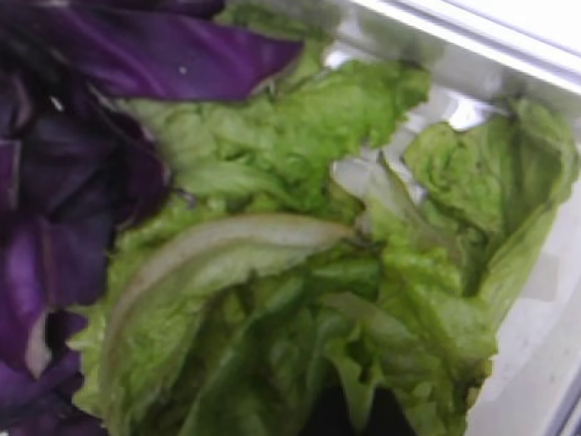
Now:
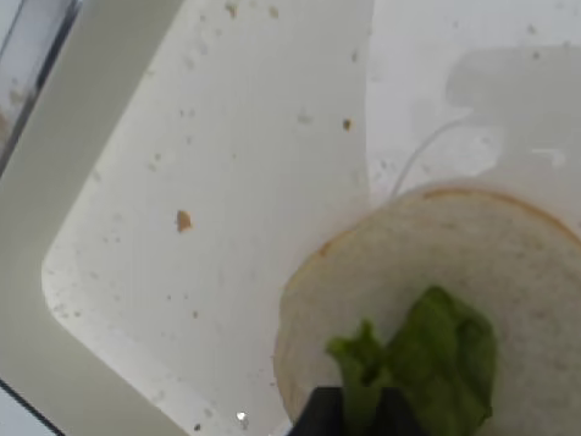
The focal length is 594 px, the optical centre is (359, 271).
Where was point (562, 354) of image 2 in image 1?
out of view
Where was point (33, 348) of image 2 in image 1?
out of view
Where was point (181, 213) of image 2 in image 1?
out of view
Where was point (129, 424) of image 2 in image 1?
out of view
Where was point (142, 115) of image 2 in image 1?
out of view
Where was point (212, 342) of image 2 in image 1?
out of view
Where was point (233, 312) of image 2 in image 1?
out of view
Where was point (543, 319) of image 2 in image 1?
out of view
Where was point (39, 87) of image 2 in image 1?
out of view
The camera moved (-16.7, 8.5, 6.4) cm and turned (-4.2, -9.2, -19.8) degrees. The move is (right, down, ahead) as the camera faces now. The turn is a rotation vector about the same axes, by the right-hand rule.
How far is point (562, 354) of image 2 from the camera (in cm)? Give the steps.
Same point in image 1: out of view, so can't triangulate
Depth by eye ≈ 14.2 cm
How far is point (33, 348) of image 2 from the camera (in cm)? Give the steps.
Same point in image 1: out of view, so can't triangulate
Depth by eye ≈ 19.0 cm
